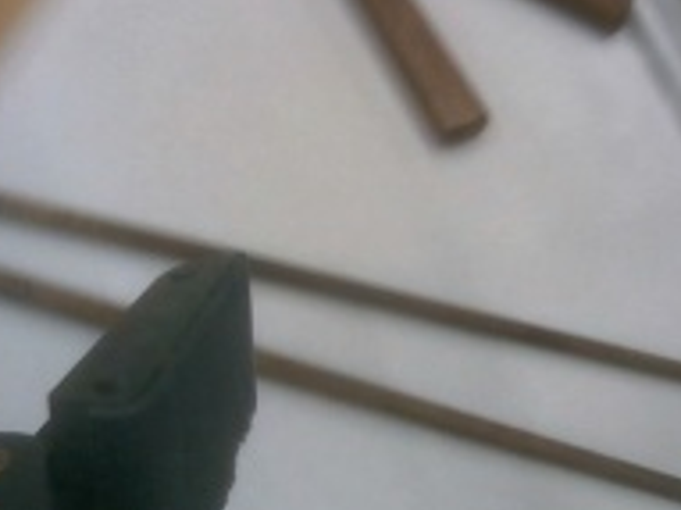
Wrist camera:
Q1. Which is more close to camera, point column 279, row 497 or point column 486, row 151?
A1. point column 279, row 497

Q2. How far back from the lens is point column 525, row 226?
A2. 8.3 inches

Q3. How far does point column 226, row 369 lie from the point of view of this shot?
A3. 3.5 inches

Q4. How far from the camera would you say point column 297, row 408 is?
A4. 7.5 inches

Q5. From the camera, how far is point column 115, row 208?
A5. 8.3 inches

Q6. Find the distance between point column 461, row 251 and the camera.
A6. 8.2 inches

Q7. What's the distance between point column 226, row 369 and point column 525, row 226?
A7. 5.5 inches

